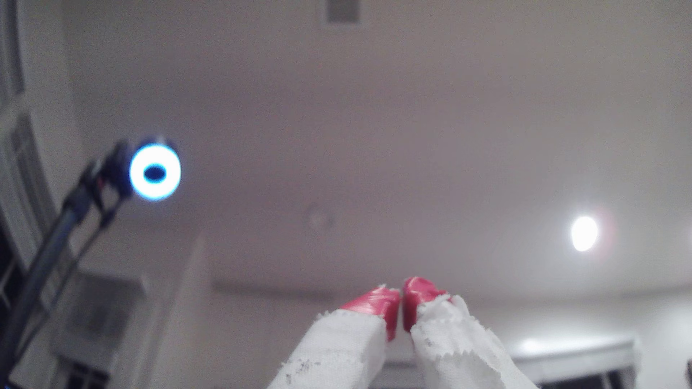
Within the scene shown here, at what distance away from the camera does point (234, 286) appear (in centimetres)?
219.8
